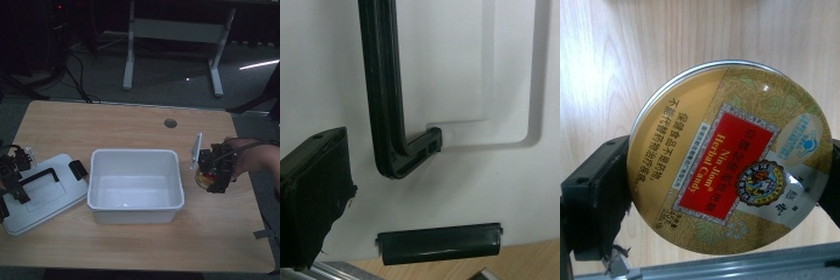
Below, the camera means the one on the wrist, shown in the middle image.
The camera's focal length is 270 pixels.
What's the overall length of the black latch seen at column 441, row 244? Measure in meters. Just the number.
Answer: 0.070
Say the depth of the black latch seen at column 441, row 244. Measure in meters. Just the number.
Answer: 0.152
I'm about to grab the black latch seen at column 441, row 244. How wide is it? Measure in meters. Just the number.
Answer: 0.018
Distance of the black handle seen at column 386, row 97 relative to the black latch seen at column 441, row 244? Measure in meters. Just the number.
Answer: 0.099
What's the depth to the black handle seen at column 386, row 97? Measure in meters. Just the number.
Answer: 0.091
